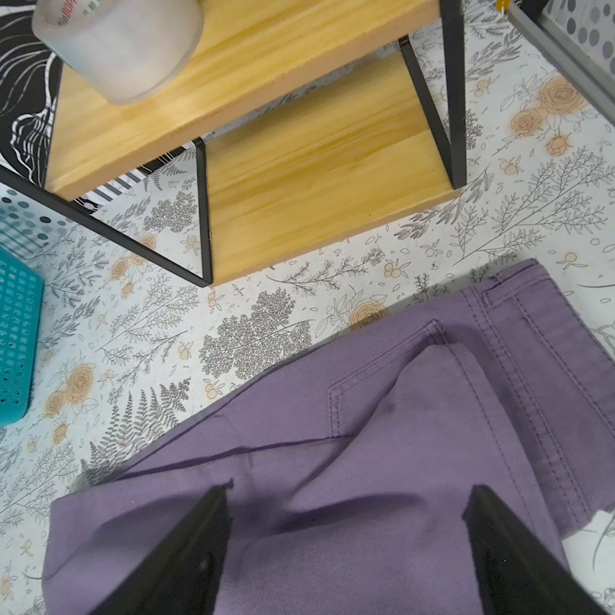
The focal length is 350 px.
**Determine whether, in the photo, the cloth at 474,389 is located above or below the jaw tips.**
above

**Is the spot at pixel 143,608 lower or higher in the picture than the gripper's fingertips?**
lower

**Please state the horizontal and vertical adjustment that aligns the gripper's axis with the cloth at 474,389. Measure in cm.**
right by 8.6 centimeters / down by 6.7 centimeters

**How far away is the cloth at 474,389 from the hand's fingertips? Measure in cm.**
around 16.9 centimeters

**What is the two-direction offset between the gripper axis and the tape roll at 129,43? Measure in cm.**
left by 13.7 centimeters / up by 12.9 centimeters

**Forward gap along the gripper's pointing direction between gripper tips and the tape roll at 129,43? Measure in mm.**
around 193 millimeters

